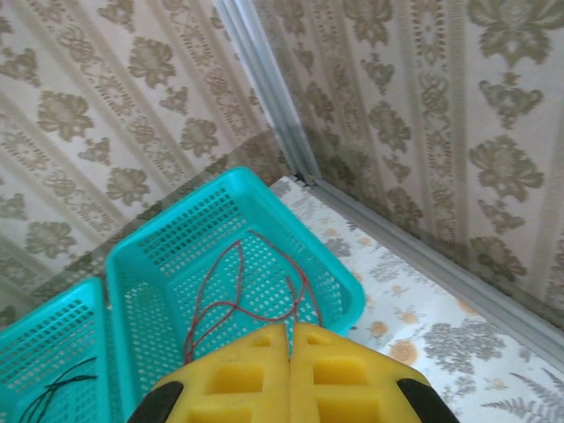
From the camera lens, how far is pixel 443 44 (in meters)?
0.277

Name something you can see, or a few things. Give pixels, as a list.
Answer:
- dark red cable (232, 307)

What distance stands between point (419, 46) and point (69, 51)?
0.426 meters

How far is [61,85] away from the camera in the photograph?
0.452 meters

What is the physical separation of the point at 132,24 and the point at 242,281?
0.396 m

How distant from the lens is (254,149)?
0.648 meters

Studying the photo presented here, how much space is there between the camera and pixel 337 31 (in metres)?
0.377

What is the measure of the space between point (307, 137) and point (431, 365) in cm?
42.1

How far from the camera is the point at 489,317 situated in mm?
376

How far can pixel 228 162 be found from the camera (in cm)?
63.2

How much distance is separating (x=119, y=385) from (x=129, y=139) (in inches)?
13.48

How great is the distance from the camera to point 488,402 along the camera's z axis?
323 millimetres

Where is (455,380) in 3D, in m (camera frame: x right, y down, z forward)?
(0.173, 0.171, 0.345)

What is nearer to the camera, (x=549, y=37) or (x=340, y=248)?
(x=549, y=37)

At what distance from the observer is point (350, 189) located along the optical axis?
24.90 inches

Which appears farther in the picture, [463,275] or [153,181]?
[153,181]

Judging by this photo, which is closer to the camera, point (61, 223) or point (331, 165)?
point (61, 223)

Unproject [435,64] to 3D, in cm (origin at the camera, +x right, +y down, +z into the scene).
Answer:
(13.1, -12.7, 29.6)
